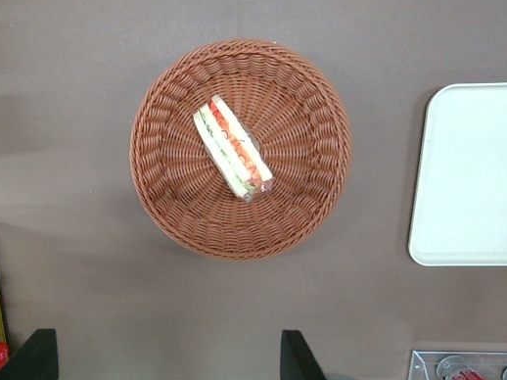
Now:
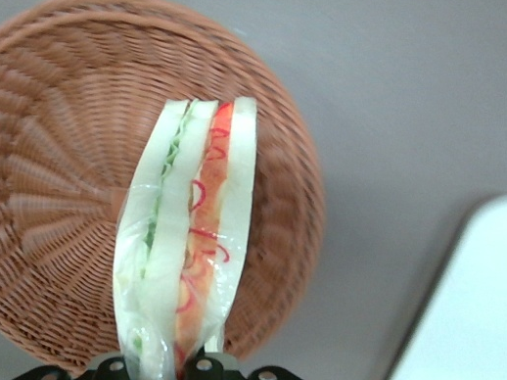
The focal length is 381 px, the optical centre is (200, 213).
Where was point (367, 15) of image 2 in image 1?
[339, 14]
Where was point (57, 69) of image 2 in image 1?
[184, 90]
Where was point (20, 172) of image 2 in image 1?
[169, 155]
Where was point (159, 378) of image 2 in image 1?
moved
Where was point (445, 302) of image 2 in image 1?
[429, 158]
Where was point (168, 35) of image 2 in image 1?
[246, 55]
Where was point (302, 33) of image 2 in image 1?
[308, 34]
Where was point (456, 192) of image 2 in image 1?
[415, 93]
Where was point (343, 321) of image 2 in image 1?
[375, 188]
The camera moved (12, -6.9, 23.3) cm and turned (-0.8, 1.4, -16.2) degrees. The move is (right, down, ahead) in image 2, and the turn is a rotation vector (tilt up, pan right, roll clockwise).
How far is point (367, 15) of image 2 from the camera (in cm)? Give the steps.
Same point in image 1: (339, 14)
Lens distortion: small
With the camera's turn undone = (339, 14) rotated by (0.8, -1.4, 16.2) degrees = (380, 55)
Parallax in y = 55 - 15 = 40 px
Pixels from centre = 55 - 213 = -158 px
Depth = (focal length * move down - pixels from centre * move ahead) / parallax = (381 * (-6.9) - (-158) * 23.3) / 40 = (-2628.9 - (-3681.4)) / 40 = 1052.5 / 40 = 26.3 cm
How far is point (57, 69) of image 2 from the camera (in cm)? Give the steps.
Same point in image 1: (184, 90)
Lens distortion: small
With the camera's turn undone = (184, 90) rotated by (0.8, -1.4, 16.2) degrees = (211, 83)
Parallax in x = 211 - 57 = 154 px
Pixels from centre = 211 - 200 = 11 px
Depth = (focal length * move right - pixels from centre * move ahead) / parallax = (381 * 12 - 11 * 23.3) / 154 = (4572 - 256.3) / 154 = 4315.7 / 154 = 28.0 cm
